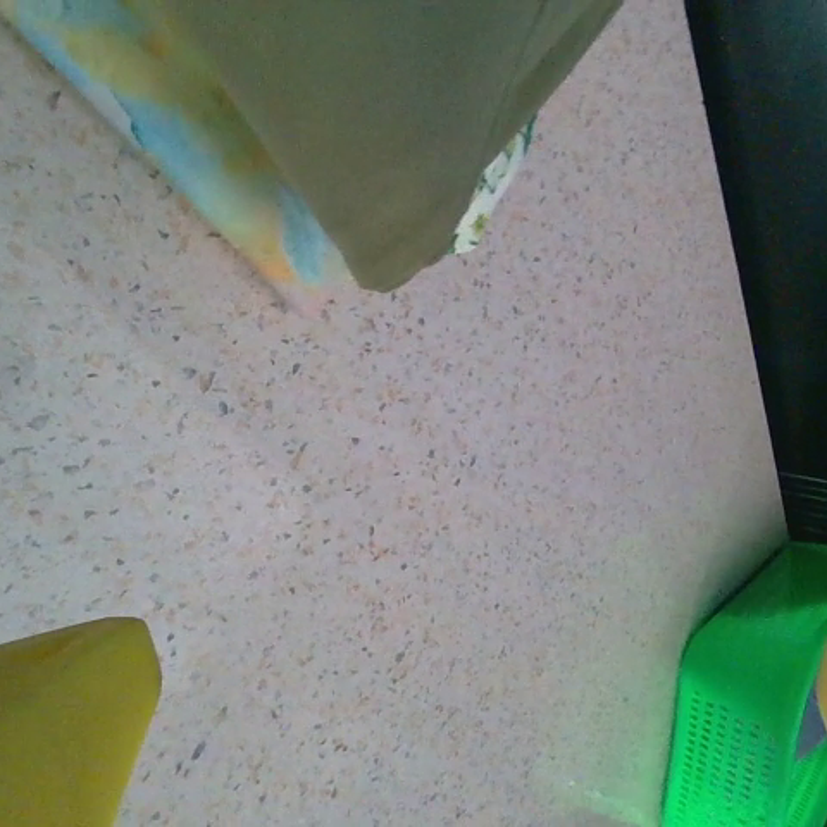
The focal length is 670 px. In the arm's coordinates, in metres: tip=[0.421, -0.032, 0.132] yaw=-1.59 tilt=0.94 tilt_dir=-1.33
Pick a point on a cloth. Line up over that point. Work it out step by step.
Cloth: at (347, 136)
Where the gripper would land: (99, 472)
Offset right in the picture ≈ 0.025 m
Offset up in the picture ≈ 0.074 m
Picture right, in the arm's axes = (cos(yaw), sin(yaw)) = (cos(-1.59), sin(-1.59)) = (-0.019, -1.000)
Picture up, in the arm's axes = (-sin(yaw), cos(yaw)) = (1.000, -0.019)
Move = offset right × picture right + offset up × picture up = 0.025 × (-0.019, -1.000) + 0.074 × (1.000, -0.019) = (0.074, -0.026) m
Target = tip + move = (0.421, -0.032) + (0.074, -0.026) = (0.495, -0.058) m
Distance to move = √(0.074² + (-0.026)²) = 0.078 m
Lined up already (within 0.02 m)? 0.078 ≥ 0.02, so no
